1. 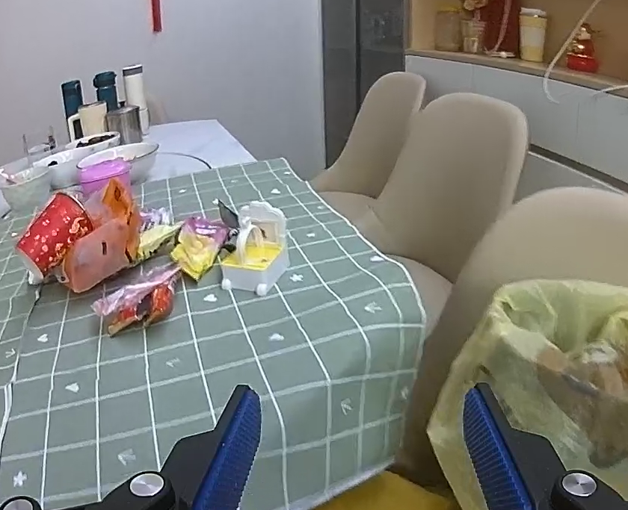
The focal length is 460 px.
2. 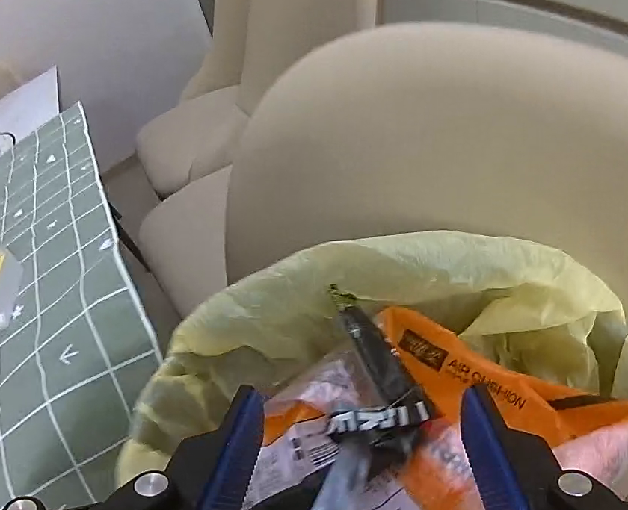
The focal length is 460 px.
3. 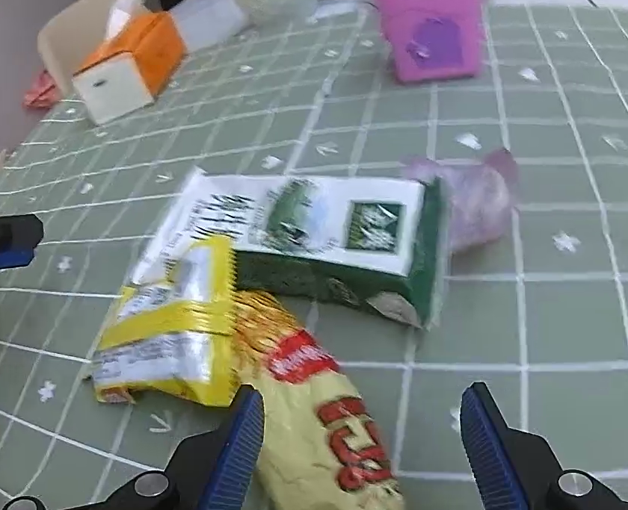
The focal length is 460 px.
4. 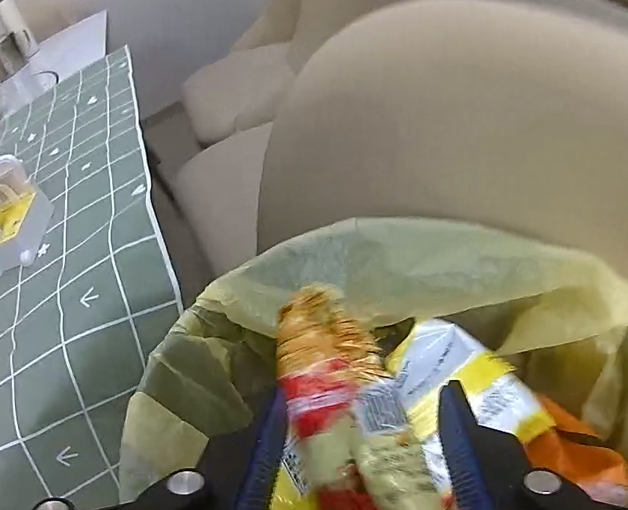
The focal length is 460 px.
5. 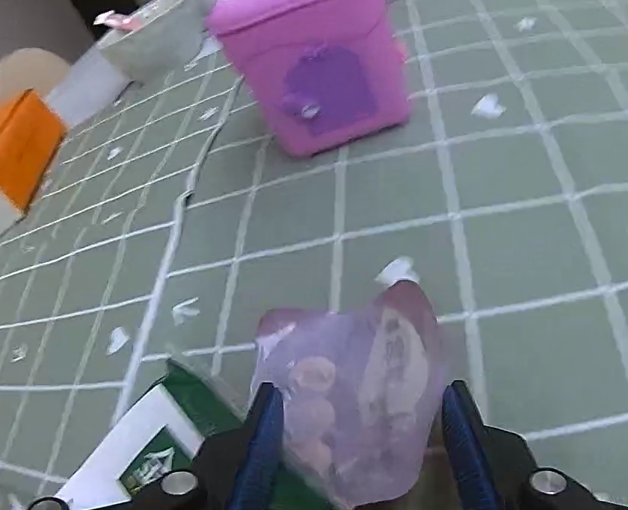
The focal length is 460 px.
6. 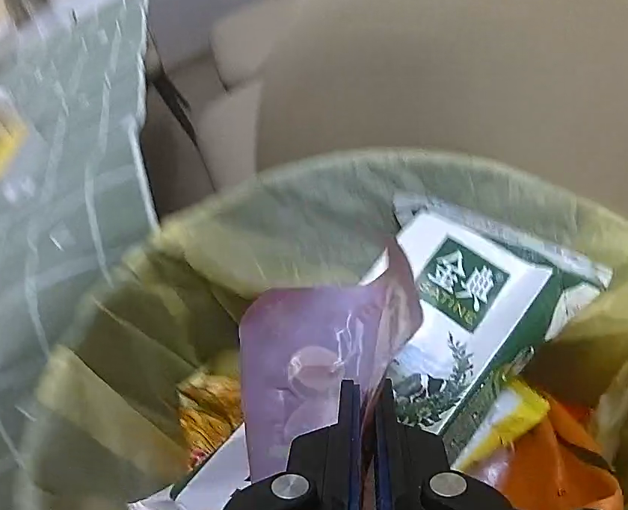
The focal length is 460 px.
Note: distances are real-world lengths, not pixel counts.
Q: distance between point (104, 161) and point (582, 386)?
29.3 centimeters
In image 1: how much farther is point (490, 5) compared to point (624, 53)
40.6 centimeters
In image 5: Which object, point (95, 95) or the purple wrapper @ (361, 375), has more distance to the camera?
Point (95, 95)
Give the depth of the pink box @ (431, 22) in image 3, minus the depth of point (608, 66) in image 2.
14.8 centimeters
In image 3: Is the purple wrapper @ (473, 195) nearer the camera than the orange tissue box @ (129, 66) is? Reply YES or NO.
YES
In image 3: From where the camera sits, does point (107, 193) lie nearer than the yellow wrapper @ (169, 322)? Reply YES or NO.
NO
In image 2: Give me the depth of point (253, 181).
28.5 centimeters
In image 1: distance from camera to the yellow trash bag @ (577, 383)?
25.4 centimeters
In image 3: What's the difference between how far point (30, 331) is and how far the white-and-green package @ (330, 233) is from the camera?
6.7 centimeters
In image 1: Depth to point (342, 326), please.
42.8 centimeters
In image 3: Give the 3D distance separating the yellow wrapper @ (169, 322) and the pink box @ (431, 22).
27.3 centimeters
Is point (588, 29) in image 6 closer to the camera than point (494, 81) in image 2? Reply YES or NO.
YES
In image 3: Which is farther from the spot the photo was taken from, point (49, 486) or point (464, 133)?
Point (464, 133)
